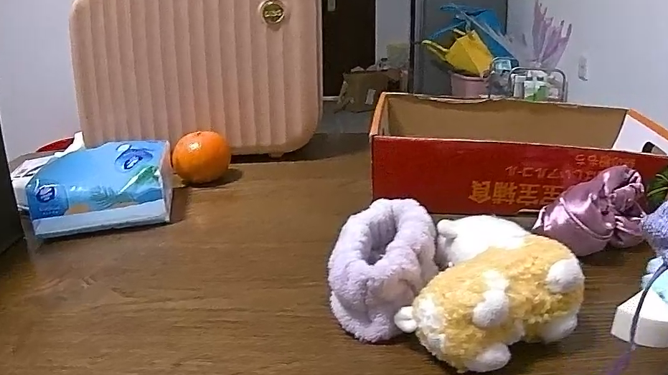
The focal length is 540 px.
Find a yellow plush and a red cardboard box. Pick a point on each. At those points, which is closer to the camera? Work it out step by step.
Yellow plush: pixel (499, 299), depth: about 26.7 cm
Red cardboard box: pixel (459, 156), depth: about 45.5 cm
Comparison: 26.7 < 45.5
Answer: yellow plush
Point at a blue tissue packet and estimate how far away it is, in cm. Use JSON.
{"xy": [112, 186], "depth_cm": 42.7}
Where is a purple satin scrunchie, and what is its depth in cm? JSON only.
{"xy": [595, 215], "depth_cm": 37.8}
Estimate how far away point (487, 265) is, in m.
0.288
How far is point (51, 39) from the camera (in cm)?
235.0
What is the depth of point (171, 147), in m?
0.599
